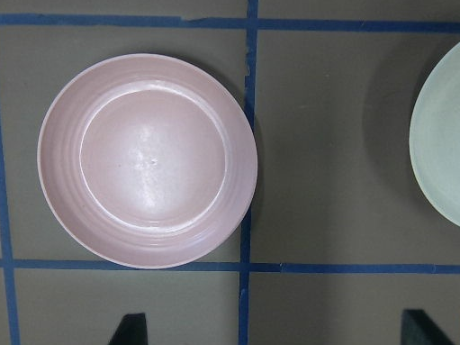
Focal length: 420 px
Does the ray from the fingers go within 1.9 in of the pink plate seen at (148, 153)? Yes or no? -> no
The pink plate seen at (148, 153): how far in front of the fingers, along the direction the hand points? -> Looks like 25.4 cm.
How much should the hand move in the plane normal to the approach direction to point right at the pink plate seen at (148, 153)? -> Move 10.4 cm left and 4.6 cm up.
